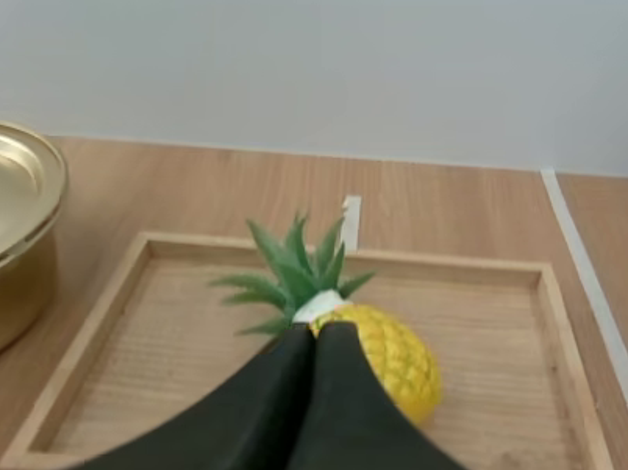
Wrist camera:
> Camera-wise, the point at (x=277, y=383) or the point at (x=513, y=292), which is closer?
the point at (x=277, y=383)
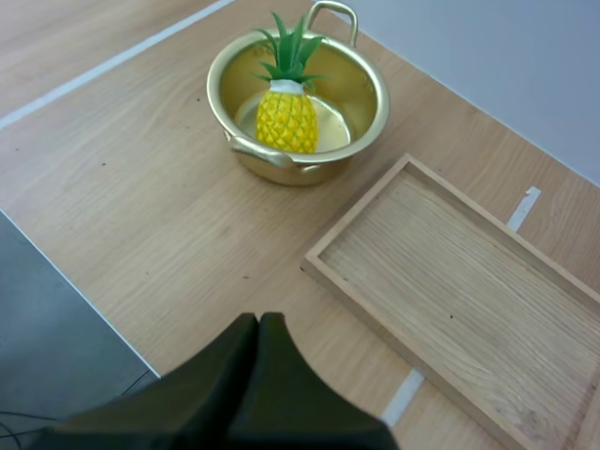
> Camera-wise, the point at (x=21, y=400) or the point at (x=369, y=268), which is closer?
the point at (x=369, y=268)
